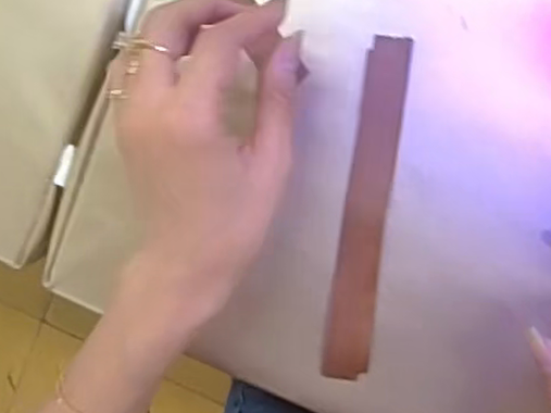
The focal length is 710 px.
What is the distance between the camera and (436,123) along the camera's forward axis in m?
0.347

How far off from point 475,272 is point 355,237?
0.062m

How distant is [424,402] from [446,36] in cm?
18.6

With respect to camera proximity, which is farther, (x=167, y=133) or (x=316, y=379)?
(x=316, y=379)

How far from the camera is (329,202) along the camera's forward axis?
1.182ft

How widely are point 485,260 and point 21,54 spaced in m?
0.267

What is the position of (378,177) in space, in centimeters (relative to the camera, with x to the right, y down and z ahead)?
(5.2, -1.4, 35.0)

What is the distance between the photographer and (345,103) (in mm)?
351

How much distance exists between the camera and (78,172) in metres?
0.383

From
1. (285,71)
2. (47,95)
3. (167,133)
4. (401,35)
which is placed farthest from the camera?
(47,95)

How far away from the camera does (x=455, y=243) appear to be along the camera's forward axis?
1.150 feet

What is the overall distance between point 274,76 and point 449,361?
0.170m

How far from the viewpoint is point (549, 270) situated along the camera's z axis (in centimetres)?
33.9

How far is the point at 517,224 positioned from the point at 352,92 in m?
0.104

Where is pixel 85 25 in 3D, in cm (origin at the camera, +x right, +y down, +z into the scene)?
(-10.0, -9.6, 37.8)

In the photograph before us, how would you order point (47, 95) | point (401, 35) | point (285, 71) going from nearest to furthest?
point (285, 71), point (401, 35), point (47, 95)

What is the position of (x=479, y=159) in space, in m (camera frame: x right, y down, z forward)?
(0.101, -0.023, 0.345)

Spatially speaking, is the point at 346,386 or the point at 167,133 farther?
the point at 346,386

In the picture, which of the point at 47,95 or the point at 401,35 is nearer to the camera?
the point at 401,35

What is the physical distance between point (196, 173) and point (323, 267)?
0.358 feet

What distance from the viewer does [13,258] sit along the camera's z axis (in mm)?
395

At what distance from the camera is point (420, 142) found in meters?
0.349

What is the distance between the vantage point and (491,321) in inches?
13.79
